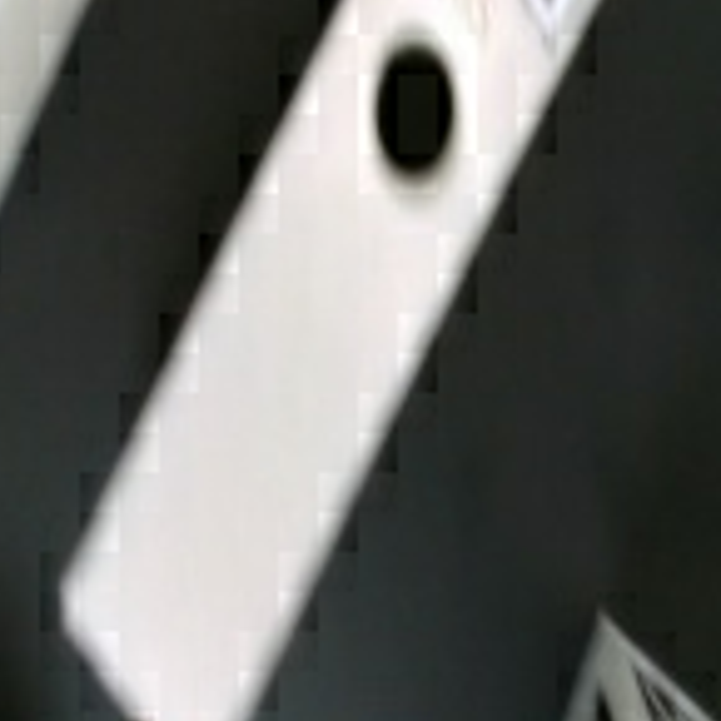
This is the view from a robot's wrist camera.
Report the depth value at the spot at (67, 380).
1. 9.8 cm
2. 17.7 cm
2
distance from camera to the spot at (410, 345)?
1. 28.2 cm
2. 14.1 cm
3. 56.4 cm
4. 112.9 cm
2
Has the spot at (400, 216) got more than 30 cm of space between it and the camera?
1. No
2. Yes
1
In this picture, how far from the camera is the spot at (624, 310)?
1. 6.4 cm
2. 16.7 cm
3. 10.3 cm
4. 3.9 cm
2
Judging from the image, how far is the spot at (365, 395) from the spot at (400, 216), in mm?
19 mm
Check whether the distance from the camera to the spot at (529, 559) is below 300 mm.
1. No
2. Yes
2
